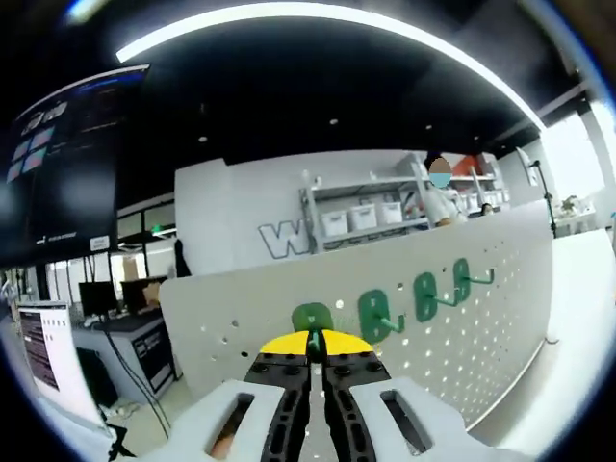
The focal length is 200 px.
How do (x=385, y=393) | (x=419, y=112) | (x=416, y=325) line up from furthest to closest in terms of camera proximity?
(x=419, y=112) → (x=416, y=325) → (x=385, y=393)

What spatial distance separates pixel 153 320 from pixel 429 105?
4089mm

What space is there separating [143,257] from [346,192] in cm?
357.7

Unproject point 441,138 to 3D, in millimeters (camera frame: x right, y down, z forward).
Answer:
(2290, -1718, 2754)

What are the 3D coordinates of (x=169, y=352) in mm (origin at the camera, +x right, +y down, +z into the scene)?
(-1477, 1223, 1494)

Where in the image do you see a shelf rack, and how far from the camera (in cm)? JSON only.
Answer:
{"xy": [372, 232], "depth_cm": 215.2}

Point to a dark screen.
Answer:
[58, 164]

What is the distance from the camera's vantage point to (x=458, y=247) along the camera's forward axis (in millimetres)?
161

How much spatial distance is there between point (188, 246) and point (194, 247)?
0.317 ft

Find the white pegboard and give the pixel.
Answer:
[481, 327]

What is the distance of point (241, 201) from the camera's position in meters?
2.608

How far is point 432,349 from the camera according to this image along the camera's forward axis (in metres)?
0.147

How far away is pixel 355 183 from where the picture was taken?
226.9 centimetres

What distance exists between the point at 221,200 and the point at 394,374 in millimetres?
2683

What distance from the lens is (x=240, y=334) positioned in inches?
5.09

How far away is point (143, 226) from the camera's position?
2849 mm

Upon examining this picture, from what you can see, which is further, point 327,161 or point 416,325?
point 327,161

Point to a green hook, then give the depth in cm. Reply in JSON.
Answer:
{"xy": [312, 319], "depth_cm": 12.0}

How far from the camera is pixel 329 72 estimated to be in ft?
4.970

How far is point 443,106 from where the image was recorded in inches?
77.76

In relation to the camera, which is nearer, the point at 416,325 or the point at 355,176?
the point at 416,325
